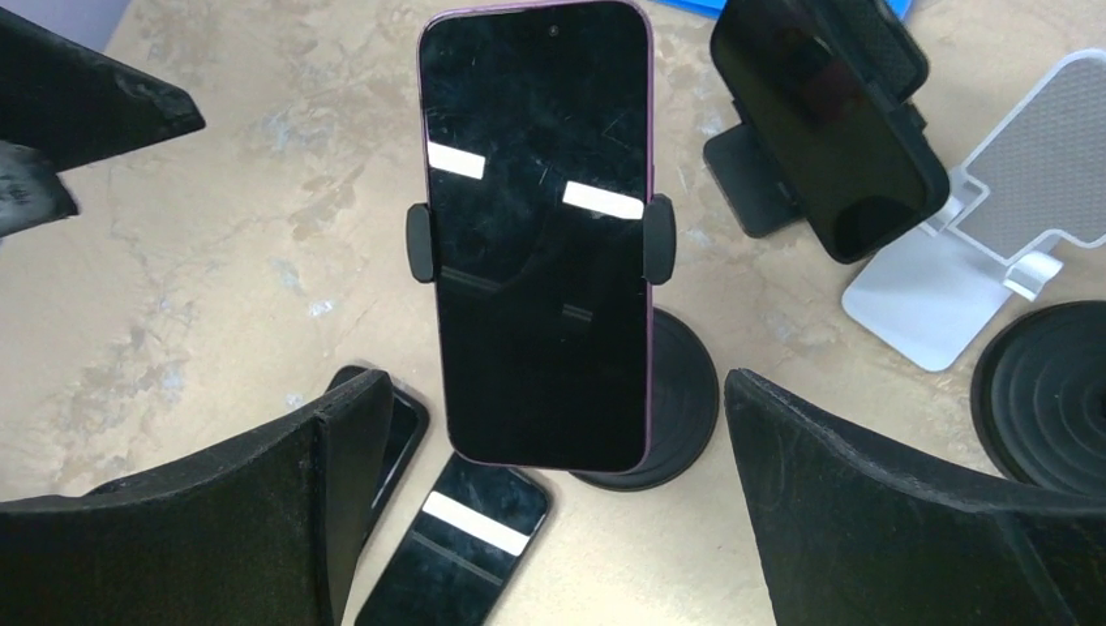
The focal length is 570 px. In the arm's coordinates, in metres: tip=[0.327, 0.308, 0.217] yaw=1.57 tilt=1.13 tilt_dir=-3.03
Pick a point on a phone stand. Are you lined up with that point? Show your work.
Phone stand: at (678, 390)
Going straight down, the gripper lands at: (584, 392)
Offset right in the picture ~ 0.023 m
Offset up in the picture ~ 0.015 m
Picture right, in the arm's axes = (cos(yaw), sin(yaw)) = (cos(1.57), sin(1.57)) = (0.001, 1.000)
Picture up, in the arm's axes = (-sin(yaw), cos(yaw)) = (-1.000, 0.001)
Move = offset right * picture right + offset up * picture up = 0.023 * (0.001, 1.000) + 0.015 * (-1.000, 0.001) = (-0.015, 0.023) m
Target = tip + move = (0.327, 0.308) + (-0.015, 0.023) = (0.312, 0.331) m
Length of the move = sqrt((-0.015)**2 + 0.023**2) = 0.027 m
Lined up (within 0.02 m)? 0.027 >= 0.02, so no
